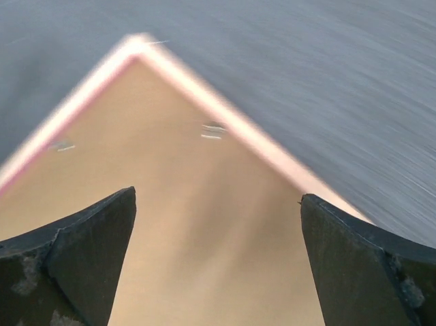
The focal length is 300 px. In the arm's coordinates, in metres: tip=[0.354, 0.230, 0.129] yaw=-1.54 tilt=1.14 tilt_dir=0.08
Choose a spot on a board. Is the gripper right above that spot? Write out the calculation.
Board: pixel (204, 190)
Where the gripper would land: (233, 215)
Error right in the image: about -0.024 m
Error up in the image: about 0.023 m
Image right, in the arm's axes = (cos(yaw), sin(yaw)) = (cos(-1.54), sin(-1.54)) = (0.031, -1.000)
Image up, in the arm's axes = (-sin(yaw), cos(yaw)) = (1.000, 0.031)
Move = error right * image right + error up * image up = -0.024 * (0.031, -1.000) + 0.023 * (1.000, 0.031) = (0.022, 0.025) m
New position = tip + move = (0.354, 0.230) + (0.022, 0.025) = (0.376, 0.255) m
Length of the move = sqrt(0.022^2 + 0.025^2) = 0.033 m
Lined up (within 0.02 m)? 0.033 >= 0.02, so no
